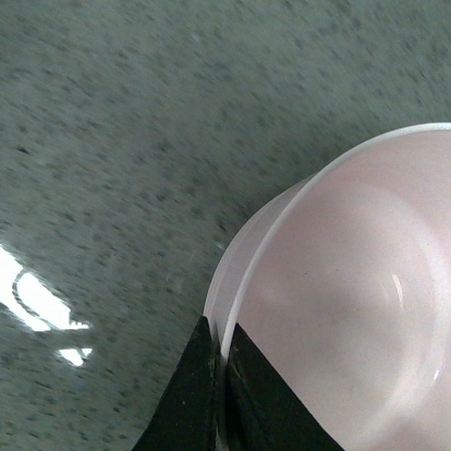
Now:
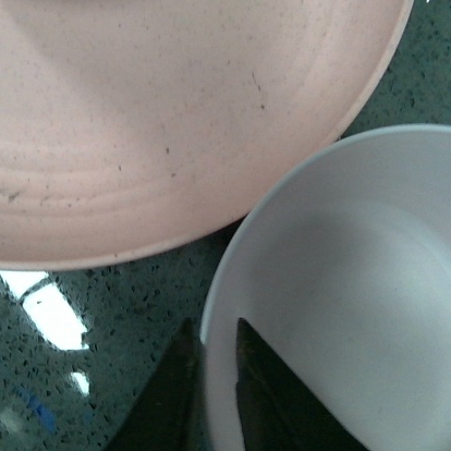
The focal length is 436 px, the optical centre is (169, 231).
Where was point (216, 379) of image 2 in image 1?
moved
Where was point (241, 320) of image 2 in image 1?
on the gripper
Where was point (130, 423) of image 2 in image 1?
on the gripper
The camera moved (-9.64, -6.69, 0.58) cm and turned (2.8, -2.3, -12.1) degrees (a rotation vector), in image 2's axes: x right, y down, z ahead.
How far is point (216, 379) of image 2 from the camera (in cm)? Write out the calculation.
Same point in image 1: it moved, so can't triangulate
Depth by eye ≈ 8.9 cm
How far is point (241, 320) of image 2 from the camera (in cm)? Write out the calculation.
Same point in image 1: it moves with the camera, so can't triangulate
Depth by eye ≈ 10.2 cm
